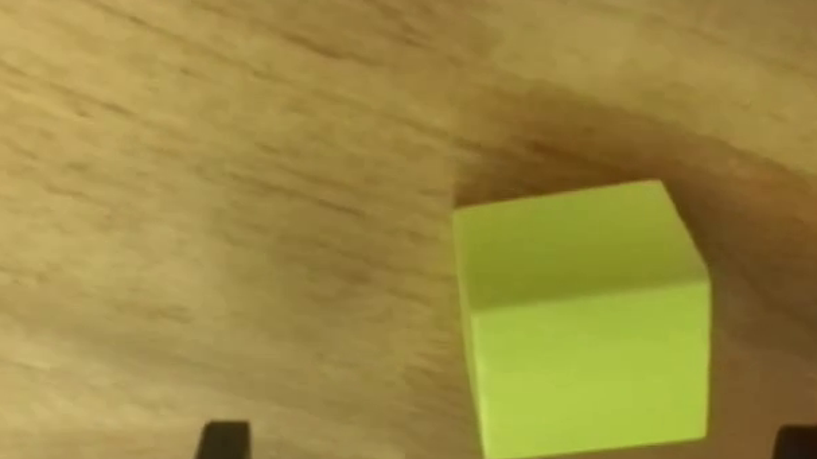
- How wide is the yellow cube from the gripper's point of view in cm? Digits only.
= 3.5
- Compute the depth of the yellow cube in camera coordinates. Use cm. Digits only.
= 14.0
